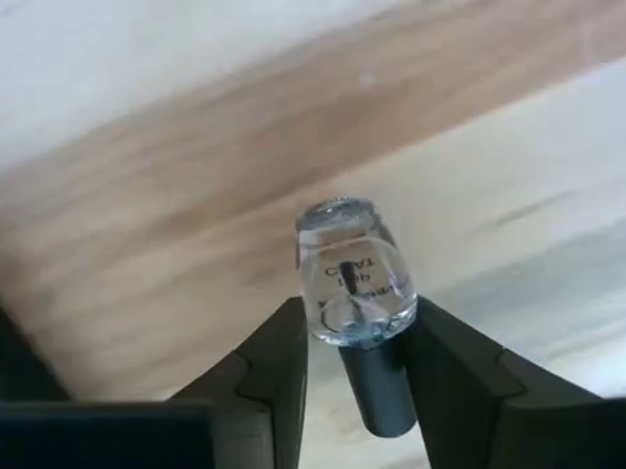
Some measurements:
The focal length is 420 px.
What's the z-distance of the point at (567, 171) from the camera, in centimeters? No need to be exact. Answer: 12 centimeters, roughly.
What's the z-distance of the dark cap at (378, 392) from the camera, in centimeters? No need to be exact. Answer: 10 centimeters, roughly.
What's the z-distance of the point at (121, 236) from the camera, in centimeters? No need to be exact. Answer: 13 centimeters, roughly.
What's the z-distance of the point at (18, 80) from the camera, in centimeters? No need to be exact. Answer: 11 centimeters, roughly.
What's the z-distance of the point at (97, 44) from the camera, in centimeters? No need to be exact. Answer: 11 centimeters, roughly.
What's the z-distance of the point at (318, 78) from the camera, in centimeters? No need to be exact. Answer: 11 centimeters, roughly.
